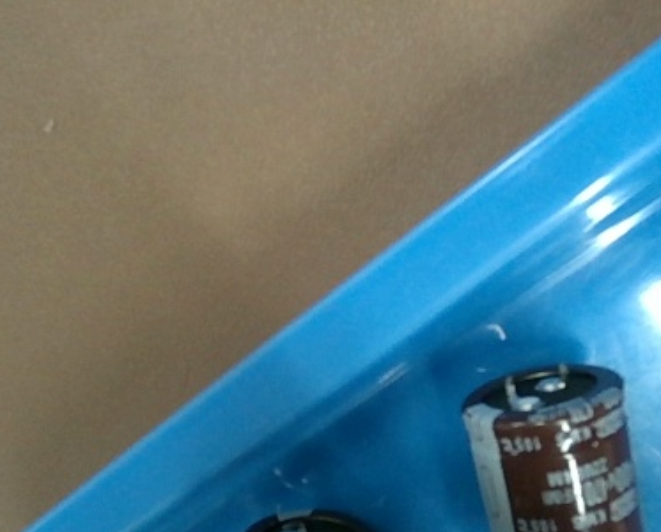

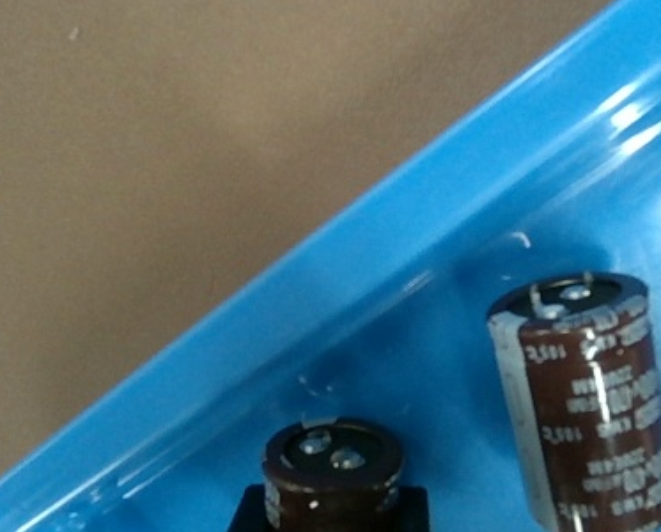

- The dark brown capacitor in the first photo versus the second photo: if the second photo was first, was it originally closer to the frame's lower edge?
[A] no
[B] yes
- A
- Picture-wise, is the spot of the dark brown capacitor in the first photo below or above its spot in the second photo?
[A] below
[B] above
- A
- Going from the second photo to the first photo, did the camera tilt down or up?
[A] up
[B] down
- A
